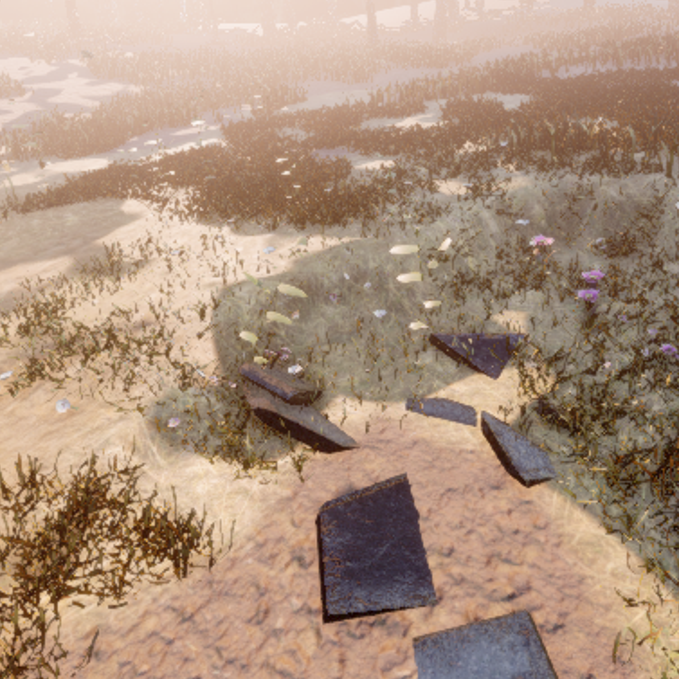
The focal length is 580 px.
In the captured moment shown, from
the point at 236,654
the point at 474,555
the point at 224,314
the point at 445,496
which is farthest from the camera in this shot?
the point at 224,314

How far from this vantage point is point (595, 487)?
22.5 feet

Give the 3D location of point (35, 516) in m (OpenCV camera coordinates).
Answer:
(-3.40, 1.91, 6.77)

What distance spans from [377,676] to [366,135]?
63.0 ft

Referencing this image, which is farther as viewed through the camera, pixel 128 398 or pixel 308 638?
pixel 128 398

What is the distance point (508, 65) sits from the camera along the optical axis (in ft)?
102

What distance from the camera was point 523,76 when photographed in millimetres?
29442

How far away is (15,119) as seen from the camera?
30.0 meters

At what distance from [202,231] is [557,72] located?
2574 cm

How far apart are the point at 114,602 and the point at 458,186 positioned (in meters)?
11.4

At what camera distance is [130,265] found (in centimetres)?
1268

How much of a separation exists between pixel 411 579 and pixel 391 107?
23.0m

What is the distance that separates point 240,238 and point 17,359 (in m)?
4.98

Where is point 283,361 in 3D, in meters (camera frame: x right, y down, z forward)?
(-0.87, 0.28, 9.12)

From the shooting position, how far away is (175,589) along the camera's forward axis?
21.0 feet

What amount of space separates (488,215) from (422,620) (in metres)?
9.24

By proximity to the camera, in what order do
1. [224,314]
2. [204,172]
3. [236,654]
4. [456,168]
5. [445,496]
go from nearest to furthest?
[236,654], [445,496], [224,314], [456,168], [204,172]

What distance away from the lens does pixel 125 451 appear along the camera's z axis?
800cm

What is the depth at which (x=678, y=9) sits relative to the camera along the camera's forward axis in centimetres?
5389

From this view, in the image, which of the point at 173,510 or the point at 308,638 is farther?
the point at 173,510

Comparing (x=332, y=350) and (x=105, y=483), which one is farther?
(x=332, y=350)

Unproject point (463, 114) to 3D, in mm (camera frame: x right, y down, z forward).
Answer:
(4898, -8919, 21671)

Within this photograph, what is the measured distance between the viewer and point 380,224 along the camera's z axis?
1228 centimetres
